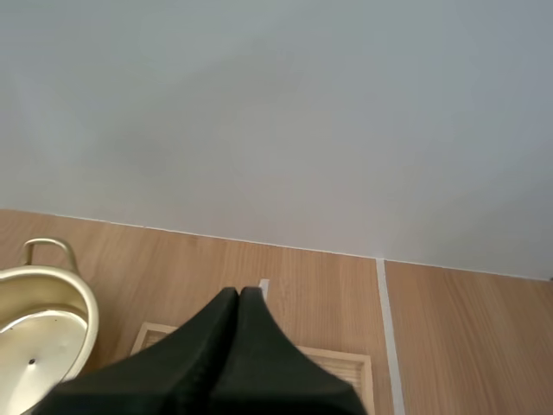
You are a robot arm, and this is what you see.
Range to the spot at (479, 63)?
Somewhere near 26.3cm.
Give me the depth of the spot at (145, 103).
Roughly 32.5cm from the viewpoint.
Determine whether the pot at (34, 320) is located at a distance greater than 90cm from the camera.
No.
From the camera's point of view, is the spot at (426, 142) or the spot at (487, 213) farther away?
It would be the spot at (487, 213).
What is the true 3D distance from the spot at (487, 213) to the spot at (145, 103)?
About 40.0cm, straight-line.
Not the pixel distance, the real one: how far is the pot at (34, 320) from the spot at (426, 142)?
That's roughly 47.0cm.
